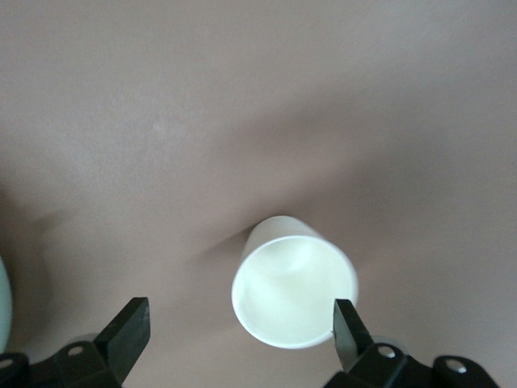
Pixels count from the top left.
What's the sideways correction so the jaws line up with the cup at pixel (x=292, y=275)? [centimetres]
I'd say 4cm to the right.
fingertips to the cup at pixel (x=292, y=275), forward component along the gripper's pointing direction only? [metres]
The cup at pixel (x=292, y=275) is 0.11m ahead.
